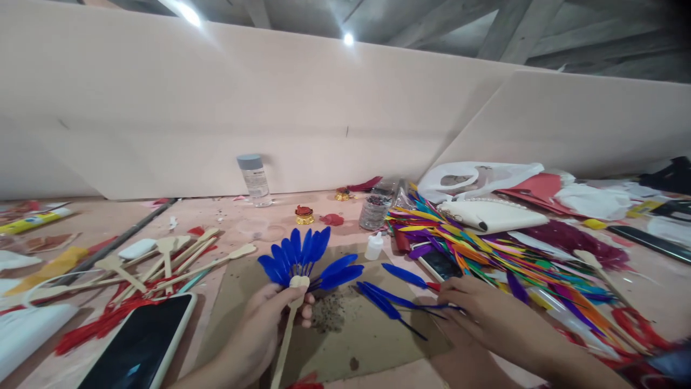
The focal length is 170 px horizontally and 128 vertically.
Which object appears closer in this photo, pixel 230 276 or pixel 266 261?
pixel 266 261

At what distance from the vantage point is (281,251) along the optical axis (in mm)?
299

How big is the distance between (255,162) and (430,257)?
51.2 cm

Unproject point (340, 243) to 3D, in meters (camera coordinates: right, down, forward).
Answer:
(0.001, 0.147, 0.411)

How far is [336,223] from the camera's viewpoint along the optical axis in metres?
0.474

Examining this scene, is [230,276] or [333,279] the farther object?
[230,276]

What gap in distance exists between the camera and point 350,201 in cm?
60.1

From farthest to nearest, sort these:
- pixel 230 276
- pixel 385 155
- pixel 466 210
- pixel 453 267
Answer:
pixel 385 155, pixel 466 210, pixel 453 267, pixel 230 276

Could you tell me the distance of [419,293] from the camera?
306 mm

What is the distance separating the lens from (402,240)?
1.312ft

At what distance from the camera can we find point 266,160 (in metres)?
0.534

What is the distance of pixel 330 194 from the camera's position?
2.121 feet

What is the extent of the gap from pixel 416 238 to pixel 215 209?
22.59 inches

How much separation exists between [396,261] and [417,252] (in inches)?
2.23

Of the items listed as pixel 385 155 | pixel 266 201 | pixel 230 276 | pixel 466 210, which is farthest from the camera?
pixel 385 155

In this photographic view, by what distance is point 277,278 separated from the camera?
260 mm

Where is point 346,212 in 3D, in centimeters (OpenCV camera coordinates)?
(2.0, 6.6, 53.0)

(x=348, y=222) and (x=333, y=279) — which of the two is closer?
(x=333, y=279)

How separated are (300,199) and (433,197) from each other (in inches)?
17.69

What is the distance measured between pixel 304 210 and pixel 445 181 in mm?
566

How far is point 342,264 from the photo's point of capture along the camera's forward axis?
28.4 centimetres

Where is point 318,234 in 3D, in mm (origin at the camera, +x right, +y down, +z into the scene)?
(-41, 96, 326)

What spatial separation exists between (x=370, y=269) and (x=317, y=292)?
0.114 meters
